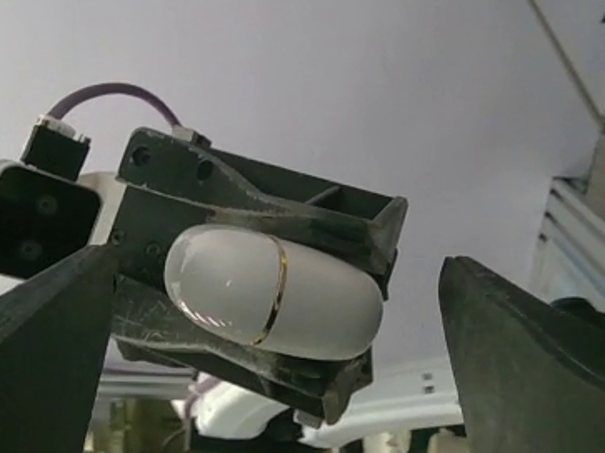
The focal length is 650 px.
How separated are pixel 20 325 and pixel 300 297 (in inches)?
2.08

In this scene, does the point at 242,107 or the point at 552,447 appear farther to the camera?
the point at 242,107

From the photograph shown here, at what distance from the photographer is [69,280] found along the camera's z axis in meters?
0.12

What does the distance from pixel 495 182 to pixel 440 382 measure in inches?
12.76

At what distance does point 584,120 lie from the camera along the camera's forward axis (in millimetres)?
727

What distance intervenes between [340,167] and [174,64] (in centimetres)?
21.6

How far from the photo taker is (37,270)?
0.25 metres

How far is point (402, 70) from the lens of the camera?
69.5 centimetres

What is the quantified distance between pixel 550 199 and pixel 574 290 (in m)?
0.12

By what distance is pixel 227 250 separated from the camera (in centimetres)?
13.3

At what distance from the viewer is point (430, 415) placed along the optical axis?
513 mm

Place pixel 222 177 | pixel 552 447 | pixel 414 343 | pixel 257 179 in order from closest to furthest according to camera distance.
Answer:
pixel 552 447 → pixel 222 177 → pixel 257 179 → pixel 414 343

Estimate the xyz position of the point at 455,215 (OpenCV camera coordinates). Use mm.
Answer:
(180, -13, 772)

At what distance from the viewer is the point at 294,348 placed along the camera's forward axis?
0.440 feet

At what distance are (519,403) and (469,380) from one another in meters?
0.03

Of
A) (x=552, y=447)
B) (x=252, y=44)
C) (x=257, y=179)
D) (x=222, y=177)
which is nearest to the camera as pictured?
(x=552, y=447)

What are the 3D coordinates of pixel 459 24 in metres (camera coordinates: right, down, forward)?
(0.164, -0.213, 0.676)

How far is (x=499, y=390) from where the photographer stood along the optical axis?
0.11m

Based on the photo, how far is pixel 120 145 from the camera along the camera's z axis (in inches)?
28.24

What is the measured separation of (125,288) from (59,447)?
0.11m

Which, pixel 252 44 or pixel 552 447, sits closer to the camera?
pixel 552 447

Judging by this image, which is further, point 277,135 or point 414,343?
point 414,343

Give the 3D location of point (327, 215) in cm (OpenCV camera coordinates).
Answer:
(0.6, -0.3, 14.9)
